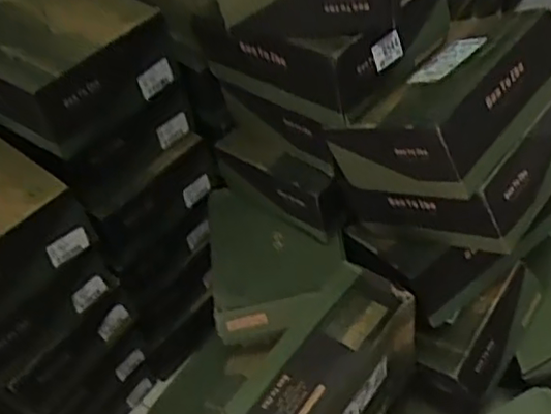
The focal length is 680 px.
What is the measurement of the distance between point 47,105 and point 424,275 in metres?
0.631

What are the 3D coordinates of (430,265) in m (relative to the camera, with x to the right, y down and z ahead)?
(0.262, 0.098, 1.114)

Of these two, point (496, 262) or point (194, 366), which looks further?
point (194, 366)

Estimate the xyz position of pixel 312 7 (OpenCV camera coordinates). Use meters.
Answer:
(0.056, -0.276, 0.980)

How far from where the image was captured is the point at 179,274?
1.470 m

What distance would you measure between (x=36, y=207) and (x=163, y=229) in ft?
1.208

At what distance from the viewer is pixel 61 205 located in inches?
43.44

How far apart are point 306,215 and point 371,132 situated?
293 mm

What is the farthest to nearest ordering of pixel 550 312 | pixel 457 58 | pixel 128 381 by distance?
pixel 128 381
pixel 550 312
pixel 457 58

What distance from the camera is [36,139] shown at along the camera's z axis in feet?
3.642

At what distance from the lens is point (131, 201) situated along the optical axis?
4.164 ft

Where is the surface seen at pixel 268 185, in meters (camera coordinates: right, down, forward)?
(-0.009, -0.037, 1.284)

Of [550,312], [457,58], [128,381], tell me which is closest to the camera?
[457,58]

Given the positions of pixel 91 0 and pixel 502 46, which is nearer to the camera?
pixel 502 46

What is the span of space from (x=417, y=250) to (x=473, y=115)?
0.926 ft

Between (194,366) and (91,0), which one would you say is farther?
(194,366)

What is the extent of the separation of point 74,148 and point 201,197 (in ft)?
1.120

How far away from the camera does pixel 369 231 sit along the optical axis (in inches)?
49.53

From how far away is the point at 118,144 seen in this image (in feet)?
3.879

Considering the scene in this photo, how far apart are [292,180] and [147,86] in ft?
0.946

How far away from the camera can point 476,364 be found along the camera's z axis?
1159 mm

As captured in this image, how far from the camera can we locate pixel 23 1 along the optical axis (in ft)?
4.038

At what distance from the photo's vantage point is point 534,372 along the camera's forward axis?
1.185 m
